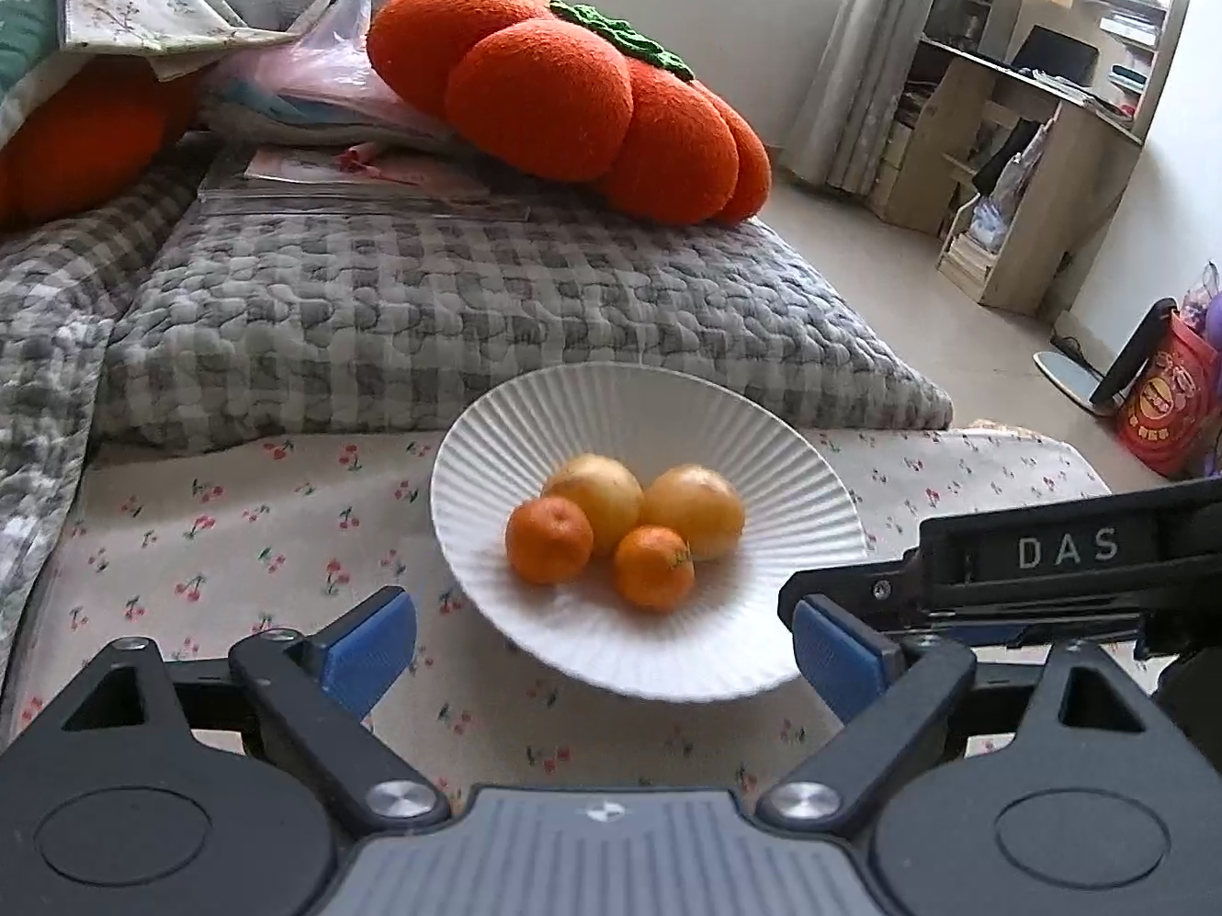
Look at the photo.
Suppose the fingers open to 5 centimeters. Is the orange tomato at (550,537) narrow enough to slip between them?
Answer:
yes
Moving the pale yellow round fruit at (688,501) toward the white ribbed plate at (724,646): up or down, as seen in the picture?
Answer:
down
